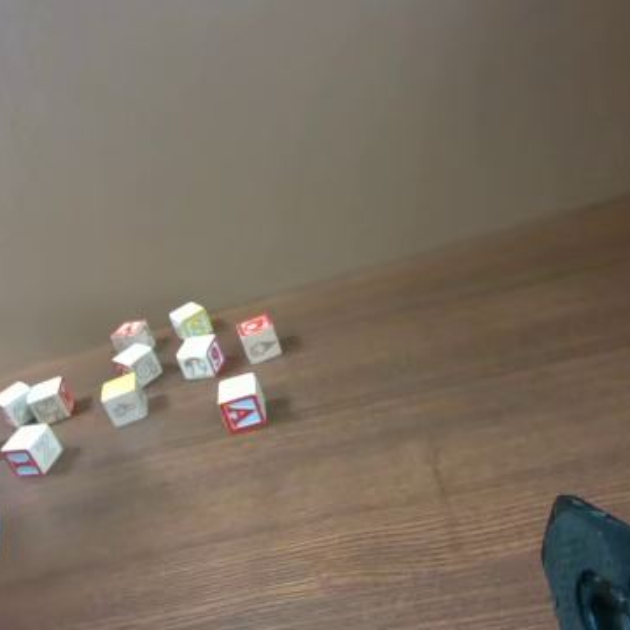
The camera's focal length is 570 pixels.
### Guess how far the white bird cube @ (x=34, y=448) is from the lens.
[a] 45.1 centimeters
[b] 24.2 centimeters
[a] 45.1 centimeters

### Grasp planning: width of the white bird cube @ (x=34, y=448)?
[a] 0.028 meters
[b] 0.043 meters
[b] 0.043 meters

